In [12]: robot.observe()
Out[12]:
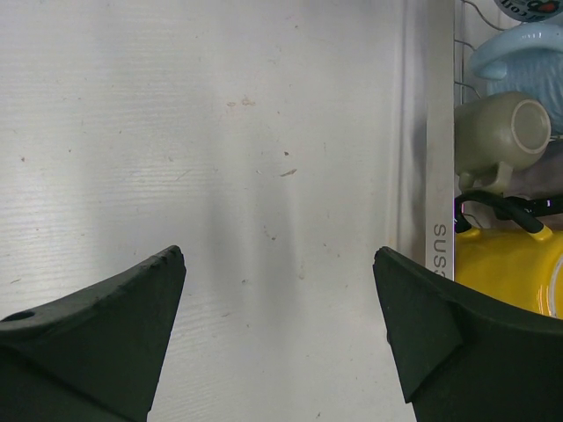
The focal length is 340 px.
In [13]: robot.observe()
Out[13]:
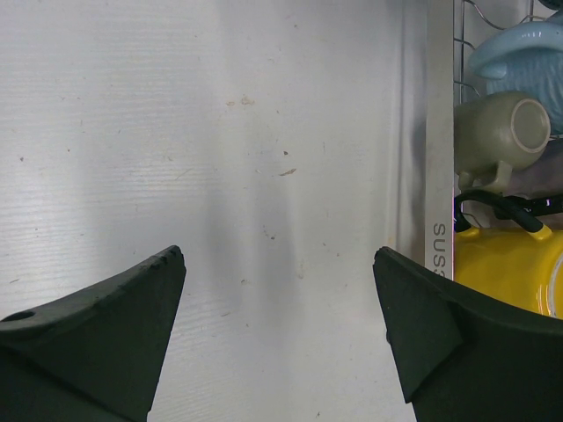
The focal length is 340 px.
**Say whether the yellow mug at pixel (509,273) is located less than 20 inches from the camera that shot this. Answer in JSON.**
{"answer": true}

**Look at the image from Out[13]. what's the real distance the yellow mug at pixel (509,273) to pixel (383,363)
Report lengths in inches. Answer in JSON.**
{"answer_in": 6.1}

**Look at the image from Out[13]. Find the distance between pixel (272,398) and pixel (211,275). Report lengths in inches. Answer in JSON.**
{"answer_in": 4.6}

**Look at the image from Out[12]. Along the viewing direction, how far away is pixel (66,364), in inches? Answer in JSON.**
{"answer_in": 2.7}

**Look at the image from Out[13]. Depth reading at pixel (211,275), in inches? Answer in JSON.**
{"answer_in": 10.7}

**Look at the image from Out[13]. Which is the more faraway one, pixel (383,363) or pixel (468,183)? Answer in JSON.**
{"answer": "pixel (383,363)"}

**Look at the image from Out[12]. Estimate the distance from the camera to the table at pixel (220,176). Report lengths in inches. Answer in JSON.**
{"answer_in": 10.7}

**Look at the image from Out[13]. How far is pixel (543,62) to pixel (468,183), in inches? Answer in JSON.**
{"answer_in": 3.9}

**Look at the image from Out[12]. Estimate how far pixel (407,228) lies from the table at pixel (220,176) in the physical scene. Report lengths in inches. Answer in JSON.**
{"answer_in": 7.2}

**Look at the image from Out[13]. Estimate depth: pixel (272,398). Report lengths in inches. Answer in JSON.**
{"answer_in": 11.3}

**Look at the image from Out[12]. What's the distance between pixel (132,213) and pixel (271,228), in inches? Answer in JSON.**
{"answer_in": 4.2}

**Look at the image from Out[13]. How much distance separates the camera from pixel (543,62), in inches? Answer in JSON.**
{"answer_in": 9.8}

